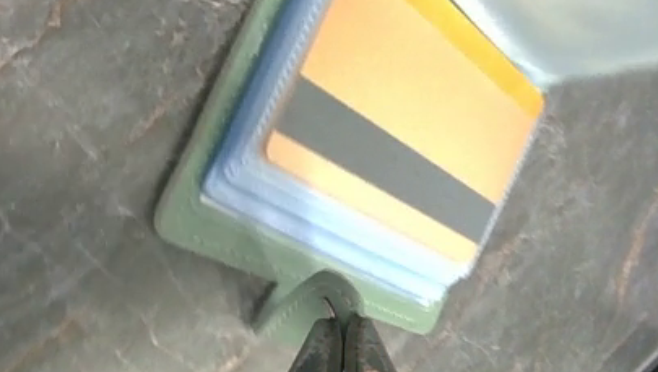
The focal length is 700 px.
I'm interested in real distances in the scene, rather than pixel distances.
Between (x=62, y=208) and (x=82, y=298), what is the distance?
0.020 meters

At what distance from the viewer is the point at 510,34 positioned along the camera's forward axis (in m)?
0.192

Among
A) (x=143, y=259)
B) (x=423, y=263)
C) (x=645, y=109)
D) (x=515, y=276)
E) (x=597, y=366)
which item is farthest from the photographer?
(x=597, y=366)

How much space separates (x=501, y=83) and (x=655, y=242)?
18.2 cm

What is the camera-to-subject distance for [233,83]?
0.505 ft

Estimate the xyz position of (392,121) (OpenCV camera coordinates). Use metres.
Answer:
(0.015, -0.015, 0.171)

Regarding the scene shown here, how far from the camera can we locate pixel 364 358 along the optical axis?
11.3cm

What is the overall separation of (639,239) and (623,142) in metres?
0.061

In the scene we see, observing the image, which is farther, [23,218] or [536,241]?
[536,241]

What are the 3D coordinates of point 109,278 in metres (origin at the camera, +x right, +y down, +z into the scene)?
(-0.045, 0.019, 0.145)

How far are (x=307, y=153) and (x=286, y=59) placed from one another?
0.021 m

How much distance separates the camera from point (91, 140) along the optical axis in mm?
136

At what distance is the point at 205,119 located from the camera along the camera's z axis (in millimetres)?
151

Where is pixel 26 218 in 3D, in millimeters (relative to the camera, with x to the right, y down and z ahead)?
(-56, 6, 132)

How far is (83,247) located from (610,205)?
0.220 metres

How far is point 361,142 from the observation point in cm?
16.7

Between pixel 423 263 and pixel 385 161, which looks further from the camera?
pixel 423 263

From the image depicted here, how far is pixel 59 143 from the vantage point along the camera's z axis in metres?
0.132

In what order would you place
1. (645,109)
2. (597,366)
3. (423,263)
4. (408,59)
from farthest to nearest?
(597,366), (645,109), (423,263), (408,59)

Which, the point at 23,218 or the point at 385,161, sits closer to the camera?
the point at 23,218

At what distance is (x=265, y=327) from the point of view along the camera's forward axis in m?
0.177

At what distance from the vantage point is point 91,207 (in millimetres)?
139
